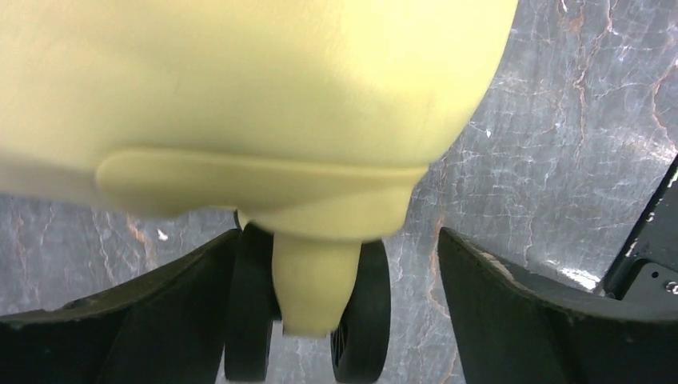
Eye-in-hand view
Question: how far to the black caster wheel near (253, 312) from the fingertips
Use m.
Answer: 0.058 m

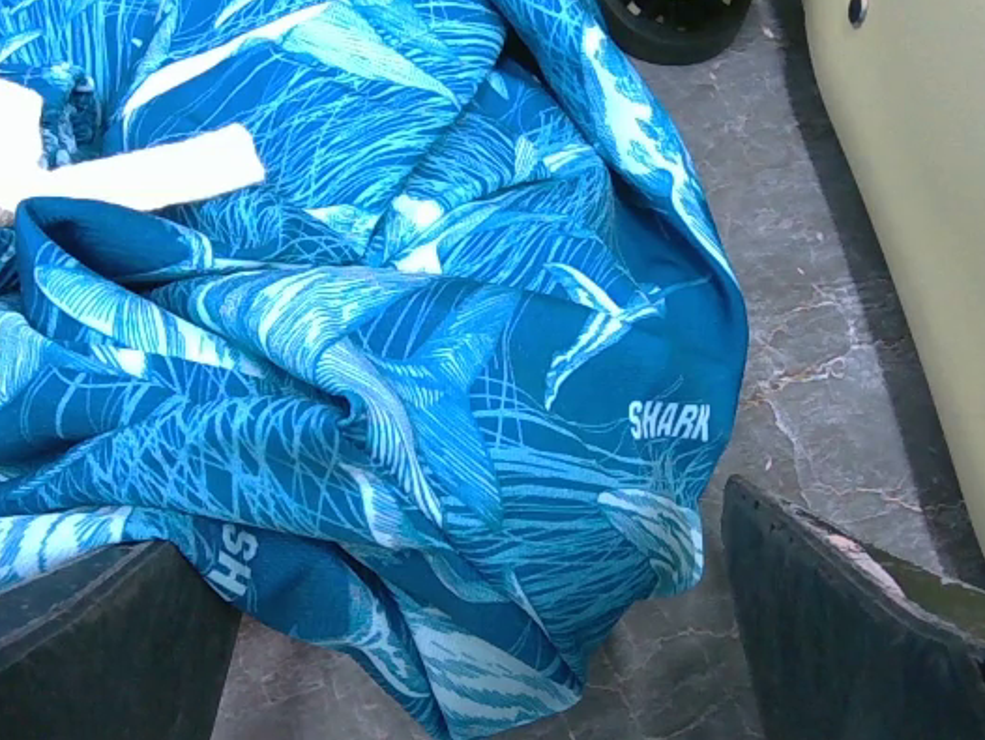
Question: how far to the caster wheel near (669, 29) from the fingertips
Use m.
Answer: 0.190 m

